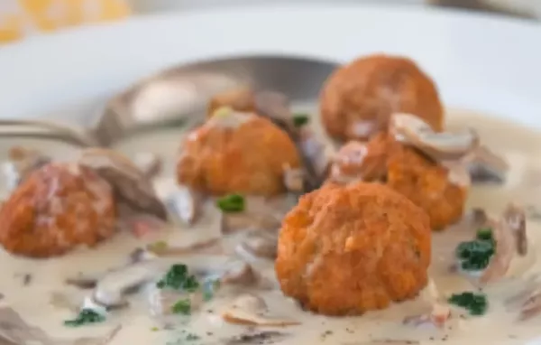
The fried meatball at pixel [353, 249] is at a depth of 26.5 cm.
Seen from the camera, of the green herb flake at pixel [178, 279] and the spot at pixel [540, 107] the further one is the spot at pixel [540, 107].
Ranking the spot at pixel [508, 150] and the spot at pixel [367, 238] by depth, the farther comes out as the spot at pixel [508, 150].
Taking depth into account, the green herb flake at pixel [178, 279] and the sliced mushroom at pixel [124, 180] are 4.0 cm apart.
